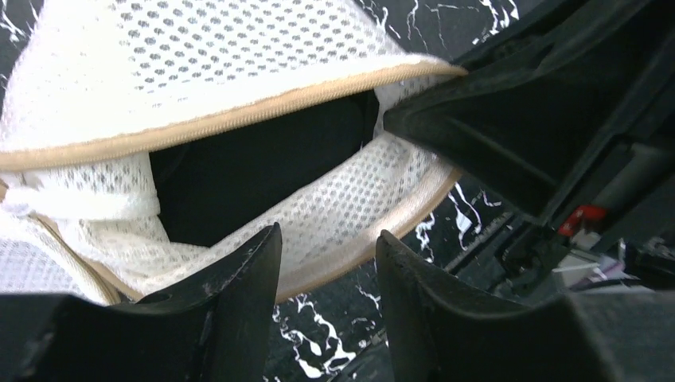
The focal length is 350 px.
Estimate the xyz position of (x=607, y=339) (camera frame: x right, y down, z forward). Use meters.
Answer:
(0.025, 0.013, 0.031)

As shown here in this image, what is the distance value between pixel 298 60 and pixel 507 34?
77 mm

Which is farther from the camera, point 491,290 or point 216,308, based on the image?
point 491,290

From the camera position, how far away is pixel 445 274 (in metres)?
0.09

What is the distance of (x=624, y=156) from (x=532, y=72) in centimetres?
3.5

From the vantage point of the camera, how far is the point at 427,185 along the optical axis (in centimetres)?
16.1

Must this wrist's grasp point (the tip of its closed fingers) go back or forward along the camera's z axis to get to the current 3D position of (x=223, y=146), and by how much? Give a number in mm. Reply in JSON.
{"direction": "forward", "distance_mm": 52}

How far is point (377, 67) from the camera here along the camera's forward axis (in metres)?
0.12

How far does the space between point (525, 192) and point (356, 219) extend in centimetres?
7.1

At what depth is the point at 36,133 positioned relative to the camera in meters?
0.11

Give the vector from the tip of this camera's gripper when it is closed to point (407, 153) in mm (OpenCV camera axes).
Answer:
(38, -38, 13)

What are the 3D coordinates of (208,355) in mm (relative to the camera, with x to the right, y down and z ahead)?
(-25, 33, 69)

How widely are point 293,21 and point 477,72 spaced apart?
72 mm

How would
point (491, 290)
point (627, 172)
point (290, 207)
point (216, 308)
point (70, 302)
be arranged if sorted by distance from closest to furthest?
point (70, 302)
point (216, 308)
point (627, 172)
point (290, 207)
point (491, 290)

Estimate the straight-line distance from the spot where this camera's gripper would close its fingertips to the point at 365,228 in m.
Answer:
0.02

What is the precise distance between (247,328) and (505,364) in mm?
74

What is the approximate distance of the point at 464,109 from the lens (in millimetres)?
126

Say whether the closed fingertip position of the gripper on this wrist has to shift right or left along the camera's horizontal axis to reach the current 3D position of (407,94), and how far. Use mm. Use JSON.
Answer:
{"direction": "right", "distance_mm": 35}

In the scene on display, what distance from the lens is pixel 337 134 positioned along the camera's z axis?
0.22m

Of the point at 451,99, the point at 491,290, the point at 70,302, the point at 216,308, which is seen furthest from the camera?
the point at 491,290

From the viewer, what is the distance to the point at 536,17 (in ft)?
0.37

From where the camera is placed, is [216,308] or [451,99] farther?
[451,99]

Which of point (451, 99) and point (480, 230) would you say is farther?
point (480, 230)

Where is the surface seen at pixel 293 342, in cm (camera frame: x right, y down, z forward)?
(-2.9, 11.3, 26.2)

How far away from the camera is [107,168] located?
0.392ft

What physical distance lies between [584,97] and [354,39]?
0.08 m

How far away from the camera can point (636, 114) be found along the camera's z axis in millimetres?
87
